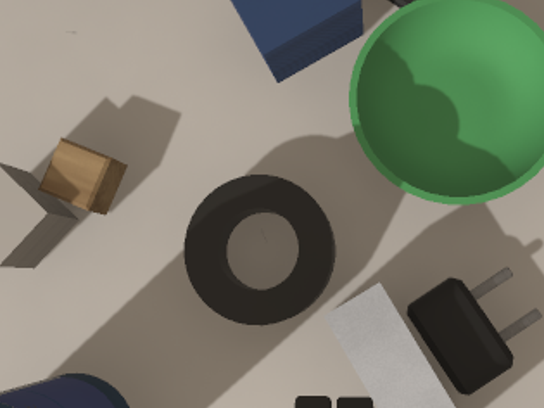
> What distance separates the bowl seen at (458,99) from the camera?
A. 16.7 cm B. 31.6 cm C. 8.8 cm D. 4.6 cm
B
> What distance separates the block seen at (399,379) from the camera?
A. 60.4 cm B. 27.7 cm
B
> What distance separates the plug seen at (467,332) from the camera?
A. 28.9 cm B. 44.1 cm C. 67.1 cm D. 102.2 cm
A
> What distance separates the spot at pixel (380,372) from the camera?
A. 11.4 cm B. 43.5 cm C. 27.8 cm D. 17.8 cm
C
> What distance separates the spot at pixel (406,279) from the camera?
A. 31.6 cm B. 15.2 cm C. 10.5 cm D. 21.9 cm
A
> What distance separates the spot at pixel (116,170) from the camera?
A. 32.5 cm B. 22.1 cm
A
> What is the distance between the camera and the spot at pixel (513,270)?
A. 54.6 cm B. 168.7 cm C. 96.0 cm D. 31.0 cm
D
